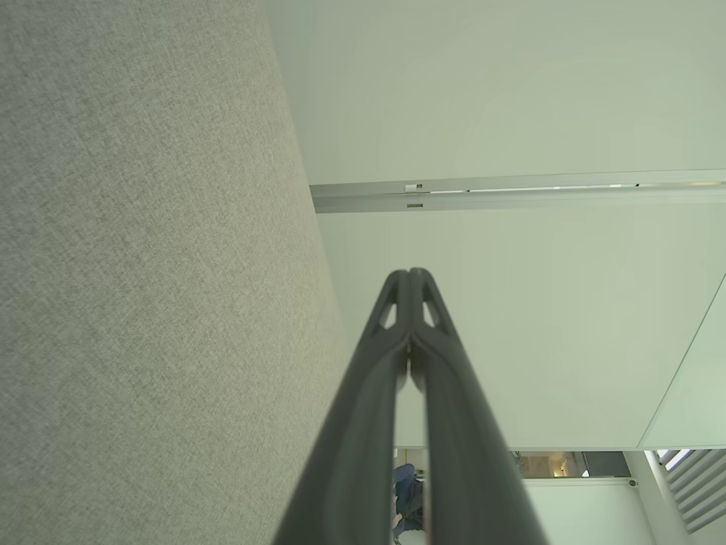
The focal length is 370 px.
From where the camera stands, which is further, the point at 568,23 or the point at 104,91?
the point at 568,23

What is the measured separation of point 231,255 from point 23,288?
0.14 metres

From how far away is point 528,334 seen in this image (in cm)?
96.2

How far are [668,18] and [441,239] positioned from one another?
54.3cm

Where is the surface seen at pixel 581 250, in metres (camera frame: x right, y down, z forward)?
(0.486, -0.049, 0.780)

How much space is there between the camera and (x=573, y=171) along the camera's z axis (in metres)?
0.68

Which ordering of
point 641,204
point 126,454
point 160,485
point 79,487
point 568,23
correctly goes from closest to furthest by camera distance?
point 79,487 → point 126,454 → point 160,485 → point 568,23 → point 641,204

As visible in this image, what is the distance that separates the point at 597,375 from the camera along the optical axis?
101.3cm

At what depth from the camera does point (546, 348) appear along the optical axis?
0.98 meters

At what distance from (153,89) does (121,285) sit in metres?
0.10

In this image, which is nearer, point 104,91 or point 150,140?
point 104,91

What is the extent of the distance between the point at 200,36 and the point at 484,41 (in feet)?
1.71

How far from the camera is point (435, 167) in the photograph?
0.73 metres

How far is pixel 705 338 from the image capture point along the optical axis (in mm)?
845

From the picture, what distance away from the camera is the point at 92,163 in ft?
0.55

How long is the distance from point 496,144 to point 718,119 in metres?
0.38

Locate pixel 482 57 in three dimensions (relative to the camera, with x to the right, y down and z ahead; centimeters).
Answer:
(20.4, -36.6, 59.9)

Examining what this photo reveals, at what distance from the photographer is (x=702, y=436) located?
1.07m

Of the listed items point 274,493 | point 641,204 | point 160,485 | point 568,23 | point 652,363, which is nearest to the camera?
point 160,485

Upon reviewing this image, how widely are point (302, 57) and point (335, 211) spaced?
30.9 centimetres

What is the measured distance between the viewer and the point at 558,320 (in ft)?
3.00

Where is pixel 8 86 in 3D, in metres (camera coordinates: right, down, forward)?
(-0.127, -0.067, 0.132)
